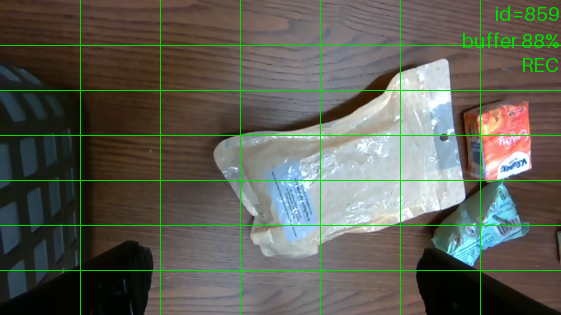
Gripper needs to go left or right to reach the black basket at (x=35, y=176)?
Left.
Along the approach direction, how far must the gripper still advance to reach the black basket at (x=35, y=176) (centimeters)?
Approximately 8.4 cm.
